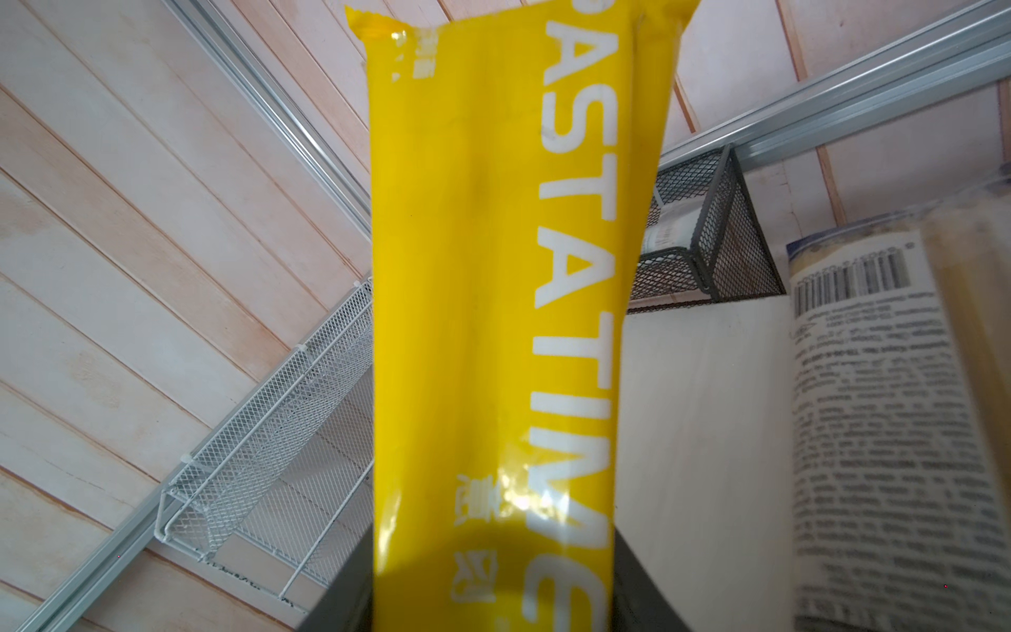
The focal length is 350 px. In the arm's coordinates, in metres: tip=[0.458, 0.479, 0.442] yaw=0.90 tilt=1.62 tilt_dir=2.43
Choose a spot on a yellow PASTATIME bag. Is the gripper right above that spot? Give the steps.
Yellow PASTATIME bag: at (493, 275)
Going straight down, the gripper lands: below the image
Offset right in the image ~ 0.043 m
Offset up in the image ~ -0.006 m (measured parallel to the ground, though from here the point appears above the landing spot)
Image right, in the arm's axes = (cos(yaw), sin(yaw)) = (cos(0.90), sin(0.90)) = (0.622, 0.783)
Image up, in the arm's axes = (-sin(yaw), cos(yaw)) = (-0.783, 0.622)
Move = offset right * image right + offset up * image up = 0.043 * (0.622, 0.783) + (-0.006) * (-0.783, 0.622) = (0.031, 0.030) m
Target = tip + move = (0.458, 0.479) + (0.031, 0.030) = (0.489, 0.509) m
Distance to move = sqrt(0.031**2 + 0.030**2) = 0.043 m
Lined up (within 0.02 m)? 0.043 >= 0.02, so no
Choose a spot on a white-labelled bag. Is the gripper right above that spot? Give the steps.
White-labelled bag: at (875, 409)
Going straight down, the gripper lands: below the image
Offset right in the image ~ 0.100 m
Offset up in the image ~ 0.011 m
Image right, in the arm's axes = (cos(yaw), sin(yaw)) = (cos(0.90), sin(0.90)) = (0.622, 0.783)
Image up, in the arm's axes = (-sin(yaw), cos(yaw)) = (-0.783, 0.622)
Move = offset right * image right + offset up * image up = 0.100 * (0.622, 0.783) + 0.011 * (-0.783, 0.622) = (0.054, 0.085) m
Target = tip + move = (0.458, 0.479) + (0.054, 0.085) = (0.512, 0.564) m
Distance to move = sqrt(0.054**2 + 0.085**2) = 0.101 m
Lined up (within 0.02 m)? 0.101 >= 0.02, so no
